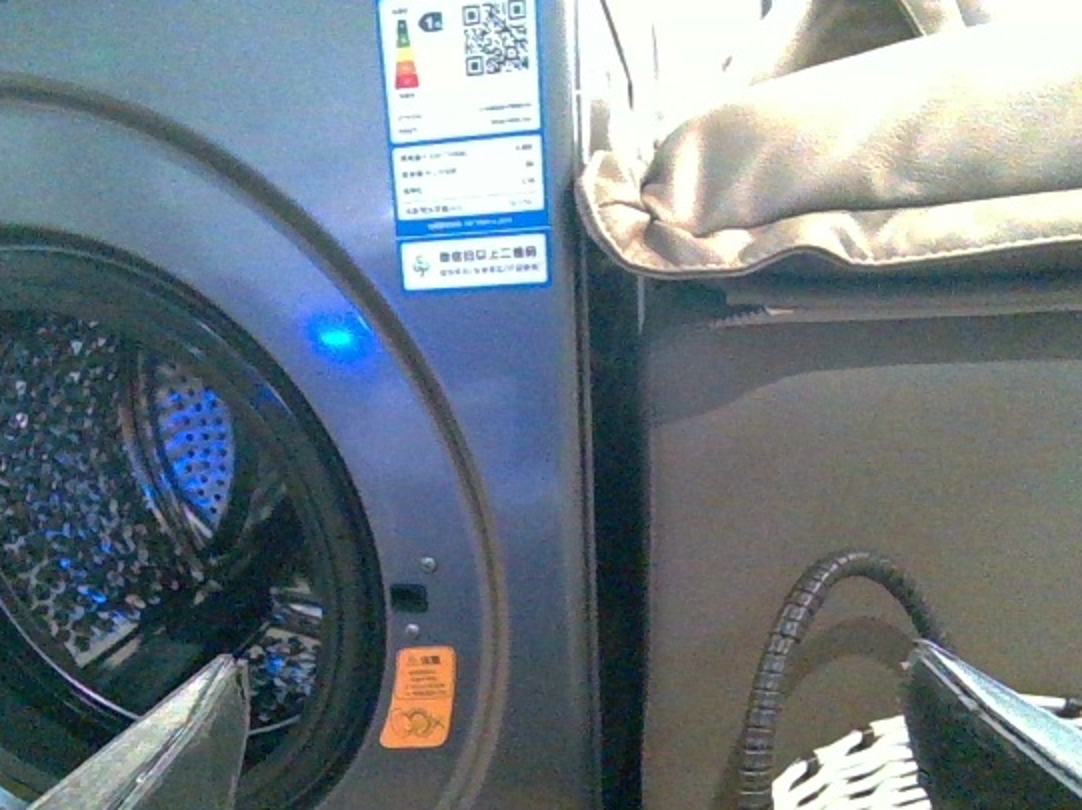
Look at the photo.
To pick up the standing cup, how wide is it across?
I'd need a view that shows the standing cup, and this one doesn't.
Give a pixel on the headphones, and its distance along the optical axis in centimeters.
No headphones in view, so I can't say.
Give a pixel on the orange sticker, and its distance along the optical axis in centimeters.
(419, 697), 40.5 centimetres
